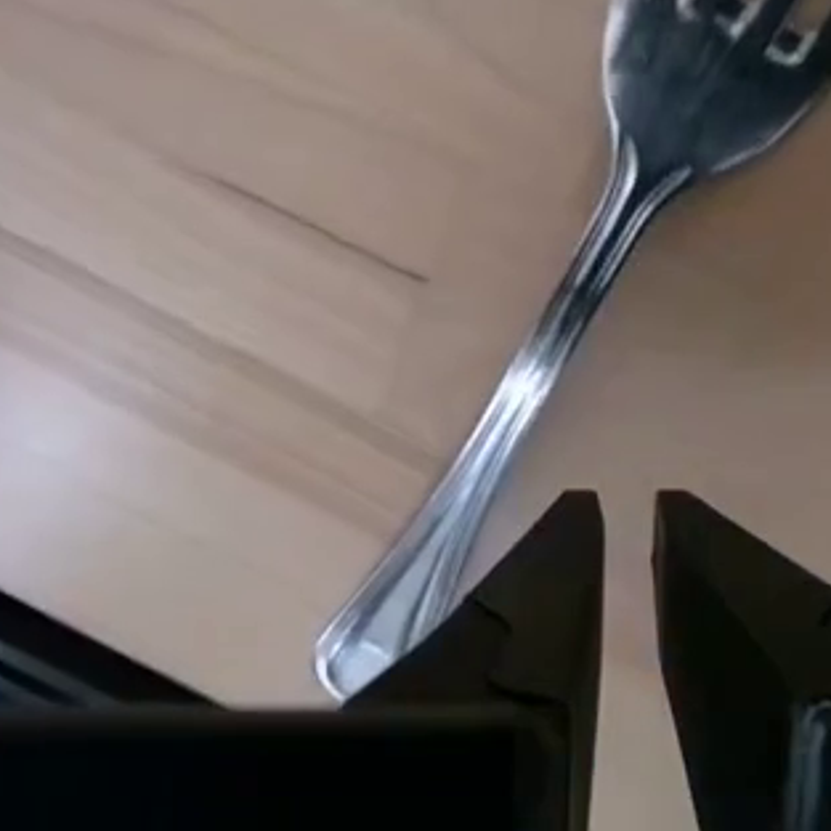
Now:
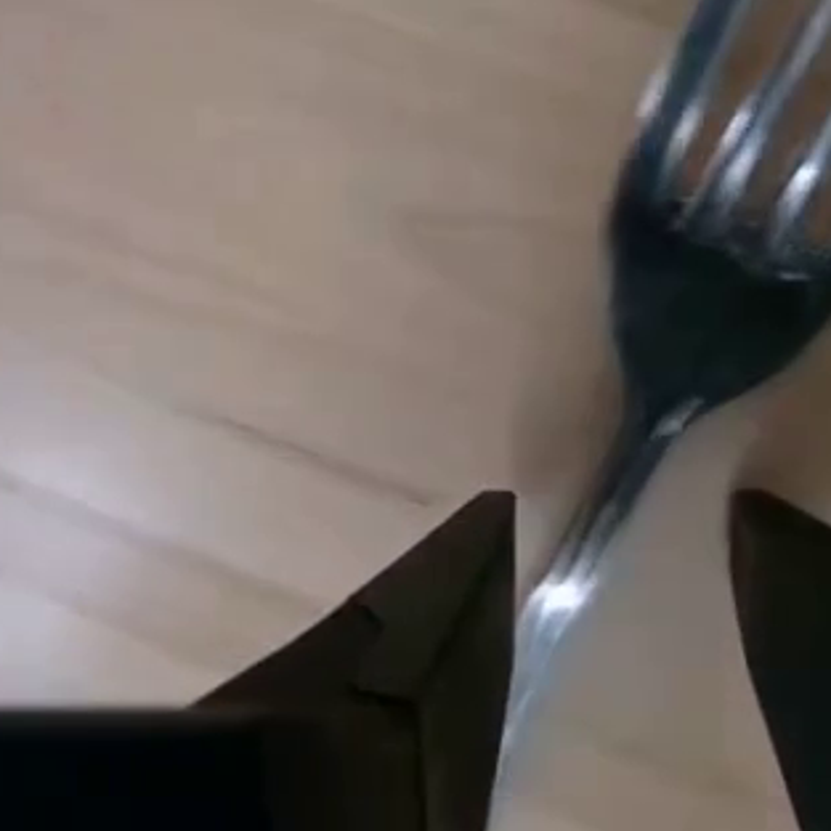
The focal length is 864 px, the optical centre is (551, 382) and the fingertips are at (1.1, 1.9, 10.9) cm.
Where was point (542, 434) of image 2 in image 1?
[532, 210]
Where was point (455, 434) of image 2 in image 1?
[449, 207]
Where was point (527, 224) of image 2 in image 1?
out of view
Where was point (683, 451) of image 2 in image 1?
[663, 232]
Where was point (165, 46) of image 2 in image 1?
out of view
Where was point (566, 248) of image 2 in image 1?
[576, 18]
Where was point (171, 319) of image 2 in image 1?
[186, 75]
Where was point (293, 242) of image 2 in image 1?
[314, 0]
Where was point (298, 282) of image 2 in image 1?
[315, 43]
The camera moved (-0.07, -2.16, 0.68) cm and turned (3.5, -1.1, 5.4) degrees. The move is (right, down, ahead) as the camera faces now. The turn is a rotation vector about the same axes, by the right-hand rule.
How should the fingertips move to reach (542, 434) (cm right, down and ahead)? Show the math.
Match in image 1: (532, 210)
Lens distortion: small
Corrected for the turn = (532, 210) rotated by (-3.5, 1.1, -5.4) degrees = (535, 266)
Parallax in y = 266 - 434 = -168 px
Pixels from centre = 266 - 382 = -116 px
Depth = (focal length * move down - pixels from centre * move ahead) / parallax = (864 * (-2.16) - (-116) * 0.68) / (-168) = (-1866.24 - (-78.88)) / (-168) = -1787.36 / (-168) = 10.6 cm
Right of the camera = (x - centre x) * depth / focal length = (542 - 551) * 10.6 / 864 = -0.1 cm
Down from the camera = (y - centre y) * depth / focal length = (434 - 382) * 10.6 / 864 = 0.6 cm
Offset = (right, down, depth) - fingertips = (-0.1, 0.6, 10.6) - (1.1, 1.9, 10.9) = (-1.2, -1.3, -0.3) cm
Would the fingertips close on that exact spot? maybe
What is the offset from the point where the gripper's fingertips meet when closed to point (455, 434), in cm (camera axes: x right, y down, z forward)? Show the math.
Match in image 1: (449, 207)
Lens distortion: small
Corrected for the turn = (449, 207) rotated by (-3.5, 1.1, -5.4) degrees = (453, 271)
Parallax in y = 271 - 434 = -163 px
Pixels from centre = 271 - 382 = -111 px
Depth = (focal length * move down - pixels from centre * move ahead) / parallax = (864 * (-2.16) - (-111) * 0.68) / (-163) = (-1866.24 - (-75.48)) / (-163) = -1790.76 / (-163) = 11.0 cm
Right of the camera = (x - centre x) * depth / focal length = (455 - 551) * 11.0 / 864 = -1.2 cm
Down from the camera = (y - centre y) * depth / focal length = (434 - 382) * 11.0 / 864 = 0.7 cm
Offset = (right, down, depth) - fingertips = (-1.2, 0.7, 11.0) - (1.1, 1.9, 10.9) = (-2.3, -1.2, 0.1) cm
Would the fingertips close on that exact spot? maybe
